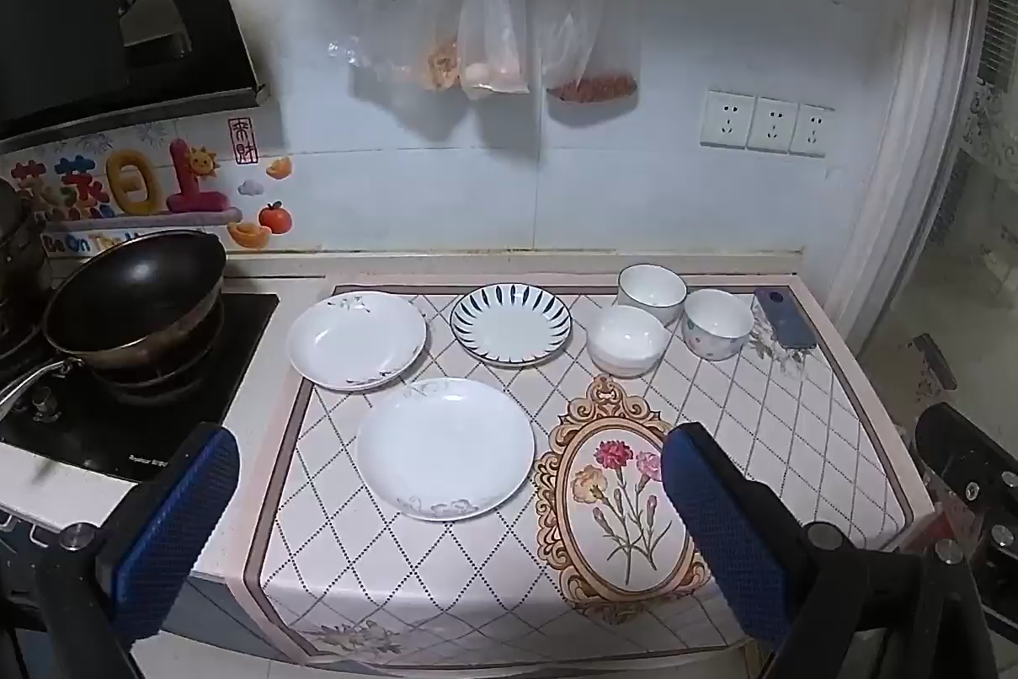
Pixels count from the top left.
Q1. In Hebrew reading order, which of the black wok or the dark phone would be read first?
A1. The dark phone.

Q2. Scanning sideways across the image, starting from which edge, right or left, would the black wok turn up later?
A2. Right.

